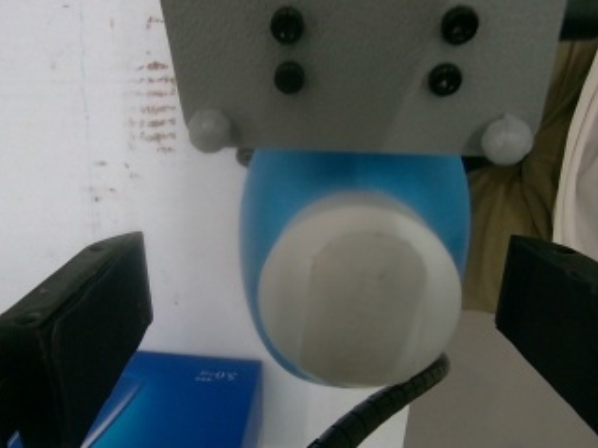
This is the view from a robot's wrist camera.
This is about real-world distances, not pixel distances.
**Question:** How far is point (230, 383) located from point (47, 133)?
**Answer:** I'd say 264 millimeters.

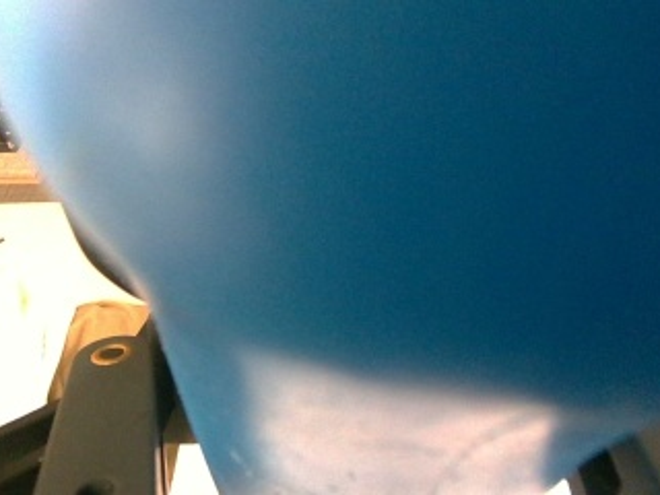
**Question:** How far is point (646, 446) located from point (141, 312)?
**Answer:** I'd say 403 millimeters.

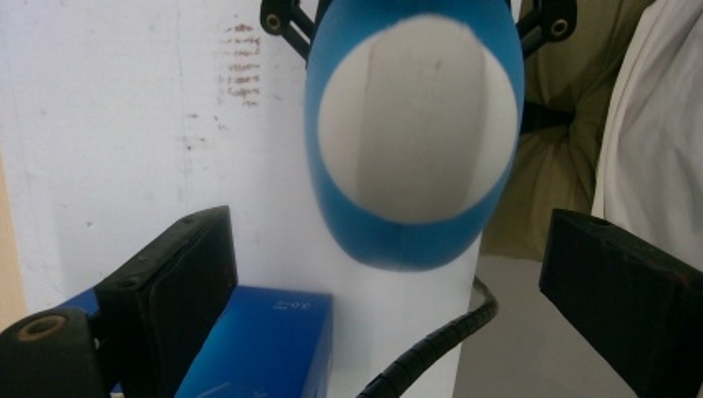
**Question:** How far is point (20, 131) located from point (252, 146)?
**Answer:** I'd say 247 millimeters.

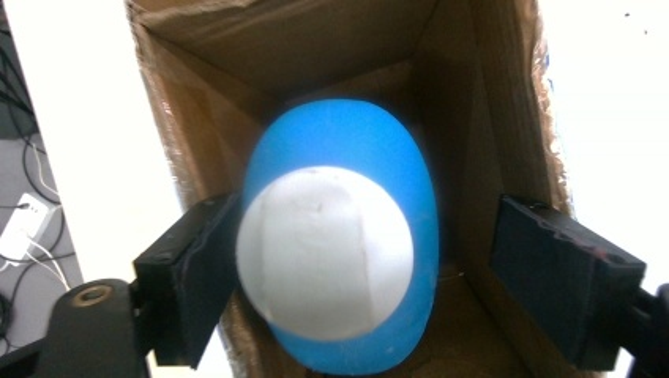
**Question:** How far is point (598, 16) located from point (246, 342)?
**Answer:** I'd say 289 millimeters.

